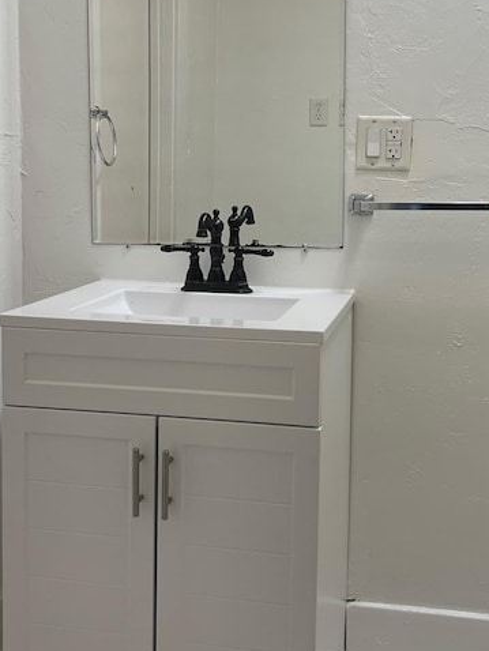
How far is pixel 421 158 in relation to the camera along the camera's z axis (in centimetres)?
169

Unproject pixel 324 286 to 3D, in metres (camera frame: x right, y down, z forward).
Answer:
(0.17, -0.08, 1.79)

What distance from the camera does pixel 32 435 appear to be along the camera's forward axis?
4.93 feet

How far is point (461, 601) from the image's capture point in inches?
71.9

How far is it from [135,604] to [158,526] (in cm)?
15

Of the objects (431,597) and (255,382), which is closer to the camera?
(255,382)

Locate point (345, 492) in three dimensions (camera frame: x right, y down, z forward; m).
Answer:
(0.21, 0.34, 1.78)

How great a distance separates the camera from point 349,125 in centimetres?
171

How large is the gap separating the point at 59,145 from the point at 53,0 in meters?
0.32

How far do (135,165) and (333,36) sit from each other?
20.5 inches

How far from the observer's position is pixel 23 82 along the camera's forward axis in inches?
72.6

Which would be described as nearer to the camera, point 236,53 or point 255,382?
point 255,382

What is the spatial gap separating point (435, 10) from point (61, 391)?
41.0 inches

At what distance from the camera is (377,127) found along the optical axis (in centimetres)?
169

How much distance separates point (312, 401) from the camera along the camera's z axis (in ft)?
4.54

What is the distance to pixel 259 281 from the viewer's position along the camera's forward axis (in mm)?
1819

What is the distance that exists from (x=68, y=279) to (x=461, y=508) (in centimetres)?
99

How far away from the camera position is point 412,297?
68.9 inches

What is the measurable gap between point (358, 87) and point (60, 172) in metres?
0.69

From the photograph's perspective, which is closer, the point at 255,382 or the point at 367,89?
the point at 255,382

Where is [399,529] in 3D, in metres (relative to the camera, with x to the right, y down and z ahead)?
(0.34, 0.43, 1.84)
